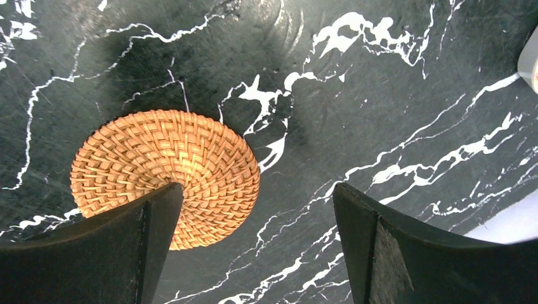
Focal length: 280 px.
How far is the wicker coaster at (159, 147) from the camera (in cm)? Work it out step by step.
Real span ≈ 9.4 cm
Edges: (84, 143), (252, 207)
Apparent span = √((252 − 84)² + (207 − 143)²) = 180 px
Distance from the camera = focal length × real span ÷ apparent span = 280 × 9.4 ÷ 180 = 14.6 cm
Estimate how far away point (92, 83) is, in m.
0.121
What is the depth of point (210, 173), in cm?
15.1
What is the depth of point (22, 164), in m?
0.133
